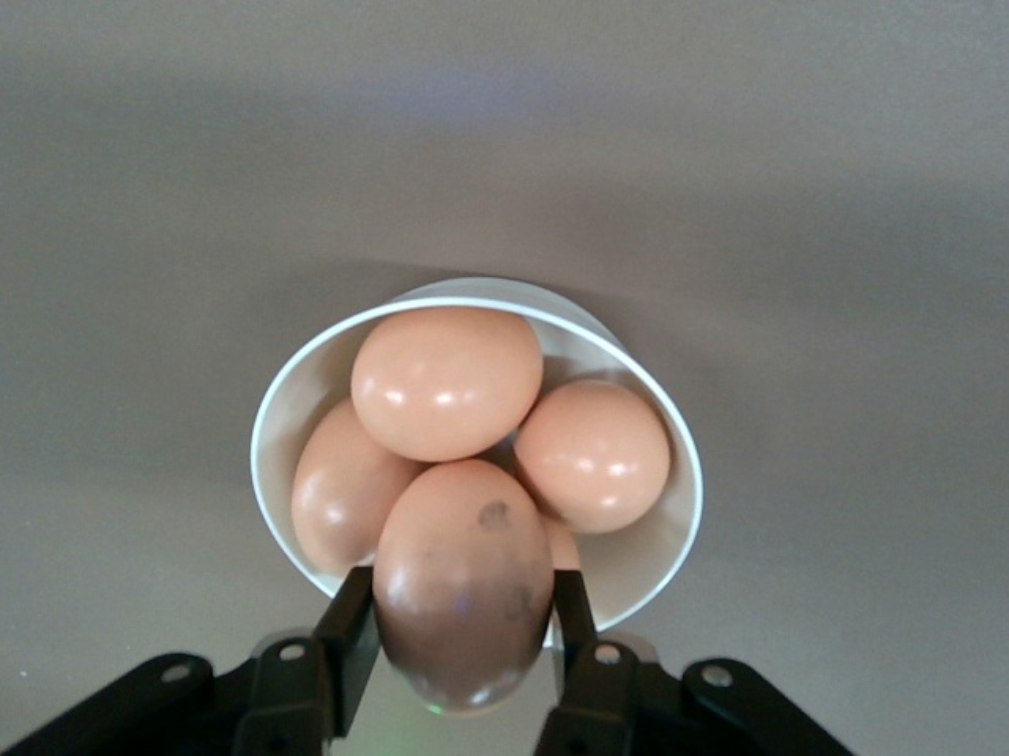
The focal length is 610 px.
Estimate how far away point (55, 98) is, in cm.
16.1
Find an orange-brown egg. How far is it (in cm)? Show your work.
Position in the image: (593, 457)
Edges: (540, 401), (647, 508)
Span in pixels = √((647 − 540)² + (508 − 401)²) = 151 px
Real span ≈ 3.9 cm
Distance from the camera = focal length × real span ÷ span in pixels = 610 × 3.9 ÷ 151 = 15.8 cm
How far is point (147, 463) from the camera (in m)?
0.224
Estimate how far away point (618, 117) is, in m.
0.152
